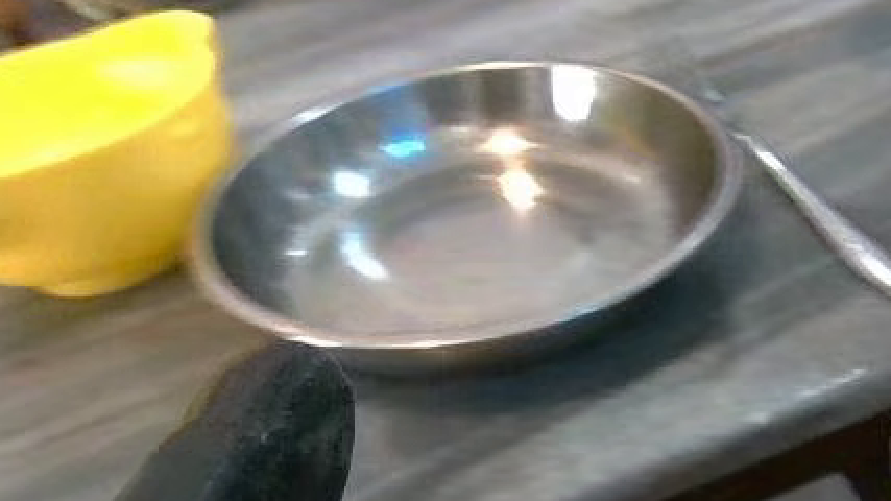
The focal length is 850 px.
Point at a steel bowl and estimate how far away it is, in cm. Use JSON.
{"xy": [466, 207], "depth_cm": 29.8}
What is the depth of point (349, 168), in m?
0.30
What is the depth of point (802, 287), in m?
0.25
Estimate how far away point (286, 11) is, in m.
0.48
